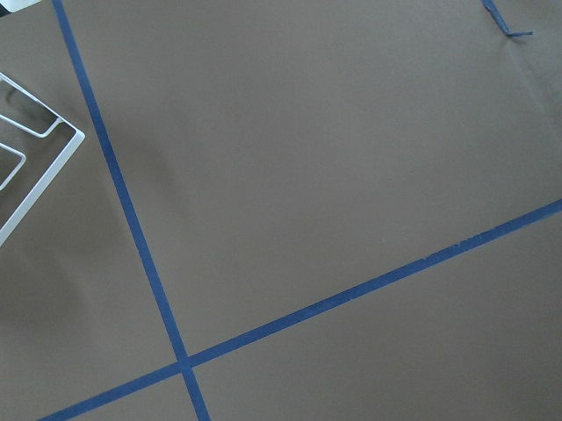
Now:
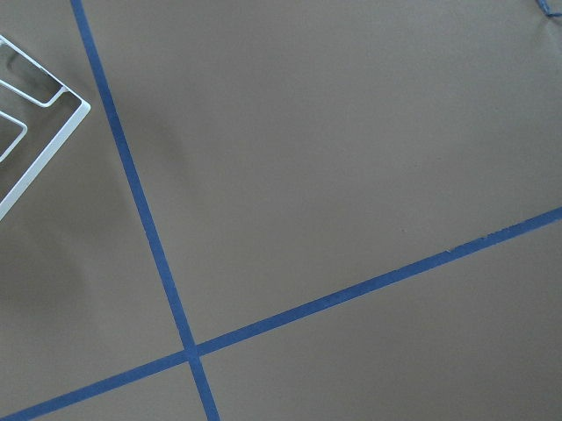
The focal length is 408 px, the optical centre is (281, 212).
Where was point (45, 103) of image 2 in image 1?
[42, 134]
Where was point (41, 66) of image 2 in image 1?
[38, 99]
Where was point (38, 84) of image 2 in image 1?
[35, 116]
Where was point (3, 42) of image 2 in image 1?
[2, 79]
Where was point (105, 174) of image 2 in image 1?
[100, 197]
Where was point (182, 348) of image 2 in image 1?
[175, 360]
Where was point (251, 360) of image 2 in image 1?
[241, 369]
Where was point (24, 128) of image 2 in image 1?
[22, 157]
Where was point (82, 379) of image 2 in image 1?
[81, 393]
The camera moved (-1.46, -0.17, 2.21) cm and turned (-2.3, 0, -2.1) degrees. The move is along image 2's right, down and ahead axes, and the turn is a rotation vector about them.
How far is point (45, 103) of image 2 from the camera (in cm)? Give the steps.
Same point in image 1: (42, 134)
Lens distortion: small
Without the rotation = (42, 134) rotated by (2.3, 0, 2.1) degrees = (43, 108)
Disparity in y = 108 − 103 = 5 px, too small to triangulate
Depth ≈ 36.2 cm
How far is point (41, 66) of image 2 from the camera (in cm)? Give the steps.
Same point in image 1: (38, 99)
Lens distortion: small
Without the rotation = (38, 99) rotated by (2.3, 0, 2.1) degrees = (40, 72)
Disparity in y = 72 − 66 = 6 px, too small to triangulate
Depth ≈ 37.8 cm
